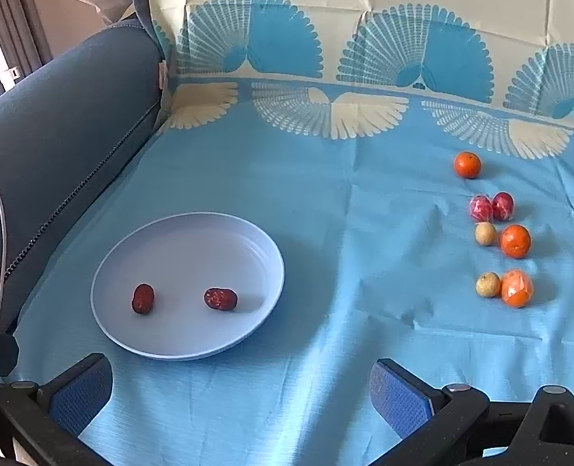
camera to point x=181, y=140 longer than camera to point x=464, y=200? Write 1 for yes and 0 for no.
1

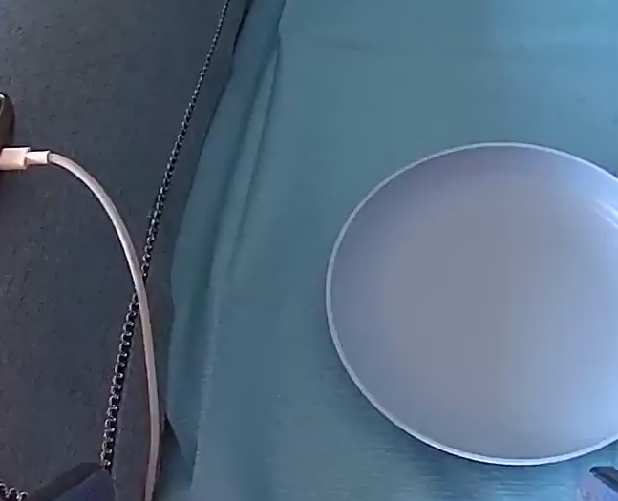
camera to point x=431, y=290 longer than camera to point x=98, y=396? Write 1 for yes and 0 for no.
1

